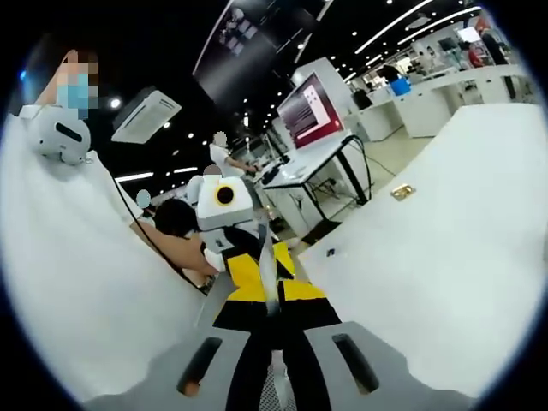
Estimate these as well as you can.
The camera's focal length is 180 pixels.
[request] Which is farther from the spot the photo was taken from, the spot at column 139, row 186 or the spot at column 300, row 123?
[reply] the spot at column 139, row 186
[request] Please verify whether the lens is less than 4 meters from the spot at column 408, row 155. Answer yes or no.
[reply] yes
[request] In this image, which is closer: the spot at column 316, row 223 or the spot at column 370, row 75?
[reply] the spot at column 316, row 223
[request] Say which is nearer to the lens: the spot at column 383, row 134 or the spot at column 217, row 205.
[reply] the spot at column 217, row 205
